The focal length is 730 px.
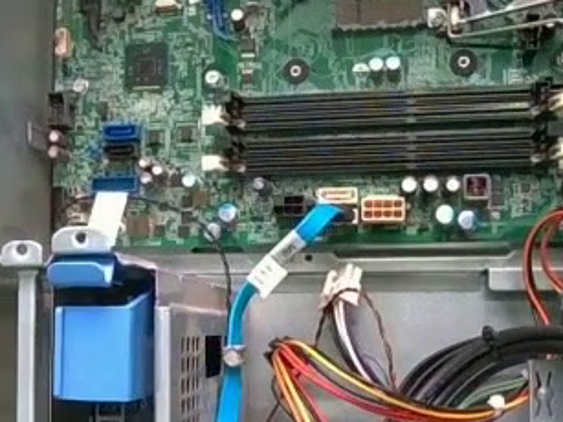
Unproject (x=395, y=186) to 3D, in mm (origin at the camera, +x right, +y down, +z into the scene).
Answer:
(50, -10, 330)

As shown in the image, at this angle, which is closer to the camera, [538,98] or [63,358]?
[63,358]

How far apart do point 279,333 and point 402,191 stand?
85 mm

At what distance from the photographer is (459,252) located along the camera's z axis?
0.332 m

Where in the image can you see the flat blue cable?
(233, 384)

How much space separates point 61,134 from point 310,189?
0.122 metres

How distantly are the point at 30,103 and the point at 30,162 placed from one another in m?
0.028

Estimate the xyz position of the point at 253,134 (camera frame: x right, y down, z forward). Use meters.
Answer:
(-0.013, -0.034, 0.339)

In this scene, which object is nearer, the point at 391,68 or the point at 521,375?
the point at 521,375

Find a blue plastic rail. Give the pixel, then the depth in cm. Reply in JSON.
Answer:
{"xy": [99, 333], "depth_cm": 19.5}

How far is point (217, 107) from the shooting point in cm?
34.9

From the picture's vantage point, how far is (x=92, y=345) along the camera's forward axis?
19.4 centimetres

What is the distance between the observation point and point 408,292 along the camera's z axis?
0.333 m

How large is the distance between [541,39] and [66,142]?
0.726 feet

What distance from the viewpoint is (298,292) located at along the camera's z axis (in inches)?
13.37

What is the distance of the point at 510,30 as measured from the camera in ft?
1.064

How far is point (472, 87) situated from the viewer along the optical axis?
1.075 ft

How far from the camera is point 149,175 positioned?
338 mm
